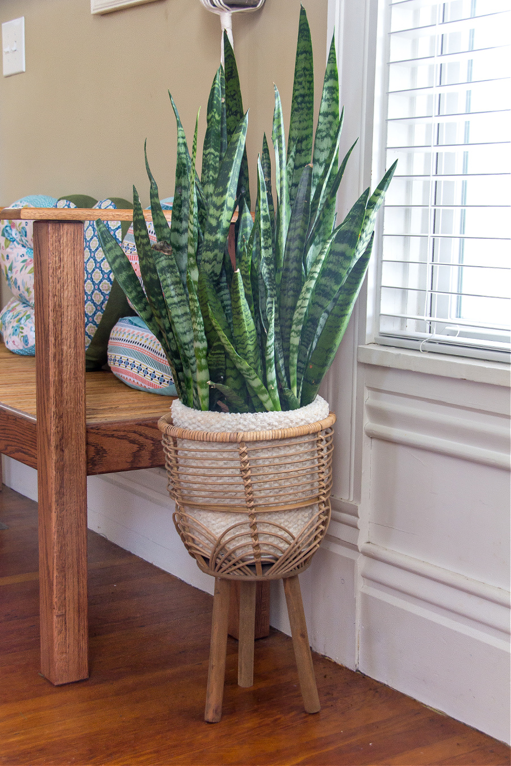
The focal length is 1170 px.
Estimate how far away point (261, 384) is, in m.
1.591
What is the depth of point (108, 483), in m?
2.464
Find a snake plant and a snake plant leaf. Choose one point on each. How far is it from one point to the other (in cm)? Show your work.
Snake plant: pixel (274, 262), depth ≈ 162.7 cm
Snake plant leaf: pixel (267, 272), depth ≈ 160.0 cm
Difference in the image plane ≈ 1.9 cm
Depth difference = 162.7 - 160.0 = 2.7 cm
Total distance = sqrt(difference in the image plane^2 + depth difference^2) = sqrt(1.9^2 + 2.7^2) = 3.3 cm
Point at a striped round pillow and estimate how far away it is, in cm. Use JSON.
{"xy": [139, 358], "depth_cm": 201.6}
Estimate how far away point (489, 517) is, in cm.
161.2
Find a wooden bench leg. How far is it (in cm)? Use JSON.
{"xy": [61, 446], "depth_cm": 174.0}
